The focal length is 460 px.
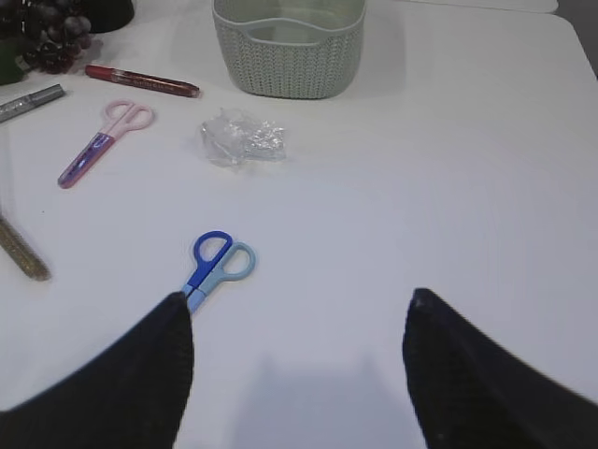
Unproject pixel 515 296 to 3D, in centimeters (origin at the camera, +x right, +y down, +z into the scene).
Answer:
(17.0, 7.2, 36.8)

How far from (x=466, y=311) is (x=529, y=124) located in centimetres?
24.1

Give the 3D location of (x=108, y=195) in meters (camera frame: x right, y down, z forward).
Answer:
(-0.174, -0.010, 0.417)

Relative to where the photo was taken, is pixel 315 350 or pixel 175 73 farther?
pixel 175 73

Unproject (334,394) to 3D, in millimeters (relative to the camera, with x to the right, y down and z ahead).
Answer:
(23, 130, 318)

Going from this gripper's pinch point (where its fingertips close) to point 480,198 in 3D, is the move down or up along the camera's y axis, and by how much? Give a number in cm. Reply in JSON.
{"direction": "up", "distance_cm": 3.3}

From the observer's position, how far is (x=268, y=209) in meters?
0.414

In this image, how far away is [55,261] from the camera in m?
0.375

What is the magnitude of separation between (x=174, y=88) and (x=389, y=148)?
0.788 ft

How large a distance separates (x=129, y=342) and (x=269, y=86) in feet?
1.400

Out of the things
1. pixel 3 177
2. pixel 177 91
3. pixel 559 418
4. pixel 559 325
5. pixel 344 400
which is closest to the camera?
pixel 559 418

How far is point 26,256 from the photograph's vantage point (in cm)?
36.6

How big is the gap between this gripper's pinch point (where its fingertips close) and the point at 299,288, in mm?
249

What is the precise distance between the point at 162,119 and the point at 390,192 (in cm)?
24.7

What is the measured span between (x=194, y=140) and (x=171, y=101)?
0.068m

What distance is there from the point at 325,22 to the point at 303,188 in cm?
27.3

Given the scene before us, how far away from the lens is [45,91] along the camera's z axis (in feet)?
1.597

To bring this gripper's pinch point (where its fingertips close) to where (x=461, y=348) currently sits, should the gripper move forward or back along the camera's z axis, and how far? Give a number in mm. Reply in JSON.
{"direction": "back", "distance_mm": 34}

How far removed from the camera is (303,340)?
13.42 inches

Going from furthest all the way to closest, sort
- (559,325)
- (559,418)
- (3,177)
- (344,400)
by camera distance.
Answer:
1. (3,177)
2. (559,325)
3. (344,400)
4. (559,418)

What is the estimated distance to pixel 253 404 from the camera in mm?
313

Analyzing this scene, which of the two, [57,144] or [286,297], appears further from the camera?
[57,144]

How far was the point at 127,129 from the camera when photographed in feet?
1.533

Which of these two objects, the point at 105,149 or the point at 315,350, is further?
the point at 105,149

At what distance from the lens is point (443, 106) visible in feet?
1.655

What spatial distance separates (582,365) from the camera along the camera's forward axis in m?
0.336

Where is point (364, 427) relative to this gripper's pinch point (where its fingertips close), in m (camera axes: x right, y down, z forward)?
(0.043, 0.121, 0.185)
